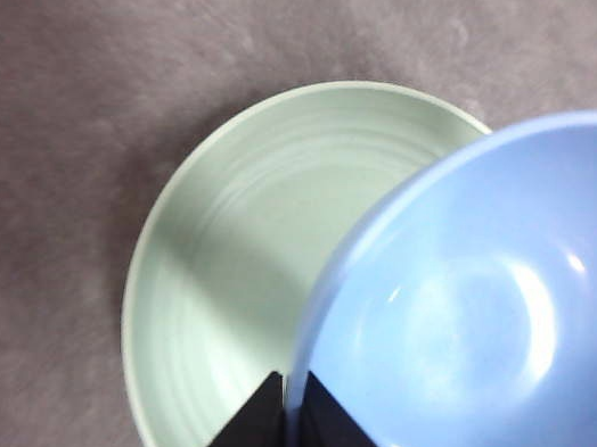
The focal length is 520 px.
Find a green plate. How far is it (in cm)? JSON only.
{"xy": [246, 222], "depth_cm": 22.2}
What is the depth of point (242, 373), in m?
0.22
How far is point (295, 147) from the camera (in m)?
0.23
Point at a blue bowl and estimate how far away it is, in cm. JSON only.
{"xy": [474, 329], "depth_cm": 16.0}
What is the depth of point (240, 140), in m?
0.21
